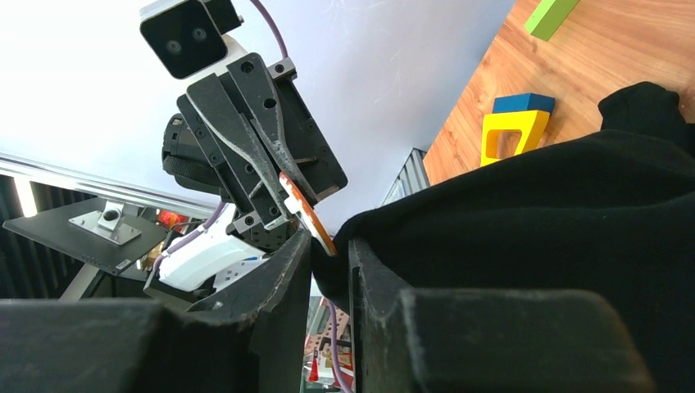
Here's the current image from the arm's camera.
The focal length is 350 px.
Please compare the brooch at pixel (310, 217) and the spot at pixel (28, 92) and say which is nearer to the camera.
The brooch at pixel (310, 217)
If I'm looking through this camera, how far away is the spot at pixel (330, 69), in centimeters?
Roughly 61.7 cm
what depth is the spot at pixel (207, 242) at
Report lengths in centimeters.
Roughly 40.7 cm
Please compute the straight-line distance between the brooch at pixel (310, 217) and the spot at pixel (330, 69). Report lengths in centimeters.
Roughly 53.5 cm
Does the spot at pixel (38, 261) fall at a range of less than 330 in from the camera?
Yes
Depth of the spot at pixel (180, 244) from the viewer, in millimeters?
Roughly 451 mm
